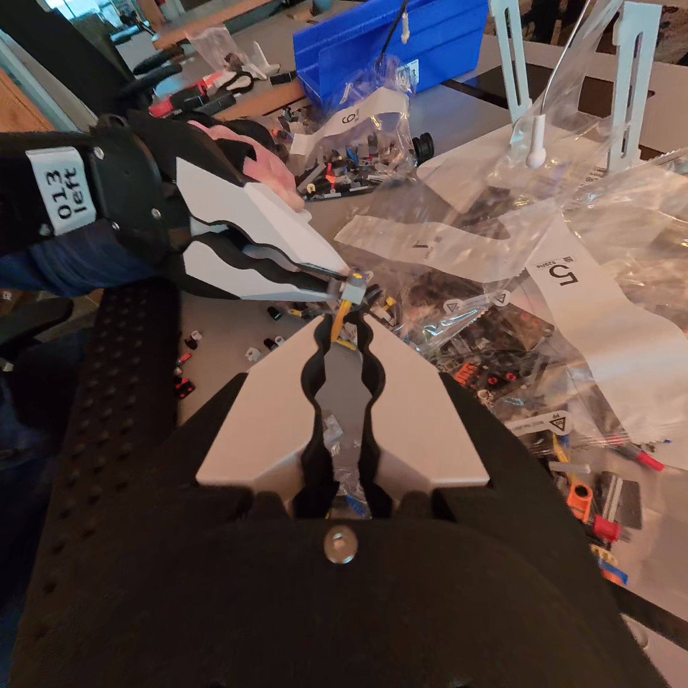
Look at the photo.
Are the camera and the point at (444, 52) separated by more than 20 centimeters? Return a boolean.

True

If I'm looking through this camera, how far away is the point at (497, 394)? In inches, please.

Around 7 inches.

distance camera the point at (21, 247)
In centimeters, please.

Around 14 centimeters.

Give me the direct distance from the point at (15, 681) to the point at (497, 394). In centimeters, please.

Around 32 centimeters.

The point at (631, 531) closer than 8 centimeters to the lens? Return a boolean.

False

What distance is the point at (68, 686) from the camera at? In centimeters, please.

Around 4 centimeters.

